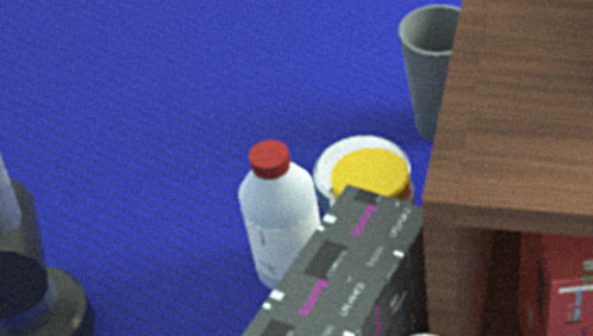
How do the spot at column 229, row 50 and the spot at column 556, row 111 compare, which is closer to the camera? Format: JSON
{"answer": "spot at column 556, row 111"}
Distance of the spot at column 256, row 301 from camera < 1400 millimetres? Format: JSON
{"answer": true}
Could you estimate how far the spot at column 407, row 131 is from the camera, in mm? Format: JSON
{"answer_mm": 1019}
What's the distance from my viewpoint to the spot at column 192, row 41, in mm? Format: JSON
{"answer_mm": 1153}
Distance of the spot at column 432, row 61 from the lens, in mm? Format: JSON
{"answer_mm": 923}
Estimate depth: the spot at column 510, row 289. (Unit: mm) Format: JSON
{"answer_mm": 848}
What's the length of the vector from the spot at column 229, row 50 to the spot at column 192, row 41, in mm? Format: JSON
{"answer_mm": 43}
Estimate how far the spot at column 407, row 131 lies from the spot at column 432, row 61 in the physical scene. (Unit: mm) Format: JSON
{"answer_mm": 111}
